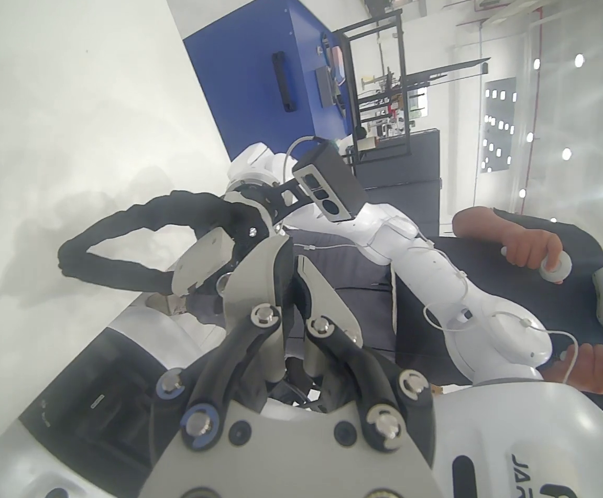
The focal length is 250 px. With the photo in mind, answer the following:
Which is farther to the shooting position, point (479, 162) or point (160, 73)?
point (479, 162)

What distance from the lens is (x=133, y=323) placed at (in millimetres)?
708

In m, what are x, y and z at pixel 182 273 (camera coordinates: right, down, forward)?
(-0.092, 0.019, 0.190)

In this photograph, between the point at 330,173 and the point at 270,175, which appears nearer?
the point at 330,173

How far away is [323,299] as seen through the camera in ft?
0.343

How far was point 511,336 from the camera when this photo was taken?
0.360 metres

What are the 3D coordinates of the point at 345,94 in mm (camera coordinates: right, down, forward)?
(306, -1071, 1761)

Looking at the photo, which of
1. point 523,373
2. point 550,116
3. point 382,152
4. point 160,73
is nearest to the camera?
point 523,373

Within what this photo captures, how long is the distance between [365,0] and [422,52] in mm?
1676

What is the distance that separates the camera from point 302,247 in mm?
826

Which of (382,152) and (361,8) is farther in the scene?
(361,8)

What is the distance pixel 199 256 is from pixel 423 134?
4.830 meters

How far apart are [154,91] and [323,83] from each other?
585mm

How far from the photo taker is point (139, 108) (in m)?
0.415

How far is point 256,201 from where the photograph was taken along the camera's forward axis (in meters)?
0.272

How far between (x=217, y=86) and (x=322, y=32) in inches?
19.34

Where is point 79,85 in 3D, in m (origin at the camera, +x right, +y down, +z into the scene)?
(-0.313, -0.231, 0.329)

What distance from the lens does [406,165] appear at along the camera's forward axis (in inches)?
170.92

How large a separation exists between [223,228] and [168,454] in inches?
6.11

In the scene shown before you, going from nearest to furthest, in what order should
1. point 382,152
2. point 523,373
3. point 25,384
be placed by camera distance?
point 25,384
point 523,373
point 382,152

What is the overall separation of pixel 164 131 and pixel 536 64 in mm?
7997

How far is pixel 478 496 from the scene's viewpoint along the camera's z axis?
203mm

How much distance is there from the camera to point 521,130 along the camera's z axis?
18.130 feet
